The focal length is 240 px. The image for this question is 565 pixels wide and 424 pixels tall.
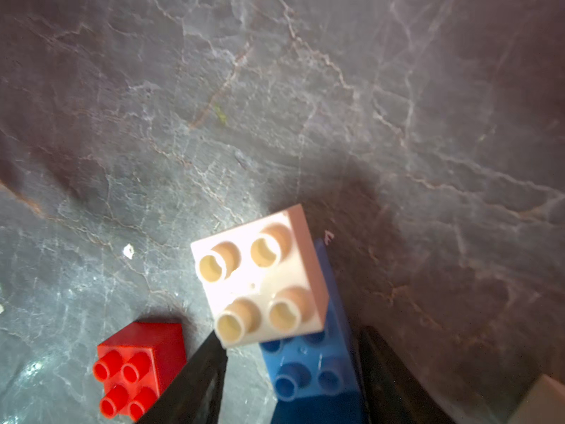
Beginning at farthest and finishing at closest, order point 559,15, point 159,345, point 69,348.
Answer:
point 69,348, point 159,345, point 559,15

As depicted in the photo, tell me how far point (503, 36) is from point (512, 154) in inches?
1.43

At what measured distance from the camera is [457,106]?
81mm

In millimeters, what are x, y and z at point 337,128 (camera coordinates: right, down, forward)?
(22, -31, 93)

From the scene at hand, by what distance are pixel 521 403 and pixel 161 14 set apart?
20.8 cm

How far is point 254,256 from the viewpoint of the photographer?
0.064 meters

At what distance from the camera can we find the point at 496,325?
0.086 meters

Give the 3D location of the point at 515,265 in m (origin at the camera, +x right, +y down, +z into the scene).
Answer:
(0.083, 0.018, 0.082)

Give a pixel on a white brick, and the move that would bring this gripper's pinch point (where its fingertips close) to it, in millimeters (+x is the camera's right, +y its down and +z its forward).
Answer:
(261,275), offset (-9, -33, -30)

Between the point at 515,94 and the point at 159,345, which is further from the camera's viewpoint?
the point at 159,345

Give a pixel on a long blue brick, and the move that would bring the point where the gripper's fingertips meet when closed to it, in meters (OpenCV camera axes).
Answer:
(307, 370), offset (0.005, 0.000, -0.016)

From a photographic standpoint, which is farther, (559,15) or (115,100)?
(115,100)

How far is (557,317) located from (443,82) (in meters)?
0.086

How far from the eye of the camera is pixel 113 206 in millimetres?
127

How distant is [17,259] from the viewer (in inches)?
5.94

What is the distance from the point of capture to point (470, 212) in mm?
84

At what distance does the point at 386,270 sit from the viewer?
94 mm

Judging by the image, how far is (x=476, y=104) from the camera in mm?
80
